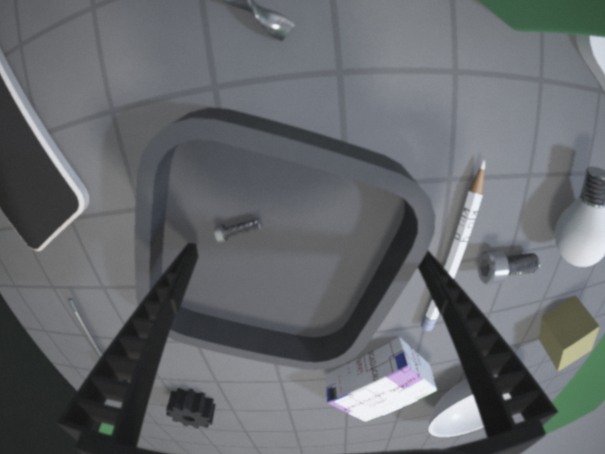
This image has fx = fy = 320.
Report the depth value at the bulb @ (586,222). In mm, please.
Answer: 119 mm
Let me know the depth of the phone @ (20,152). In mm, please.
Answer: 114 mm
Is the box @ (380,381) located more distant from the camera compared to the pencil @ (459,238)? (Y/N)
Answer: Y
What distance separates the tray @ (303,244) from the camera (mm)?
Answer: 150 mm
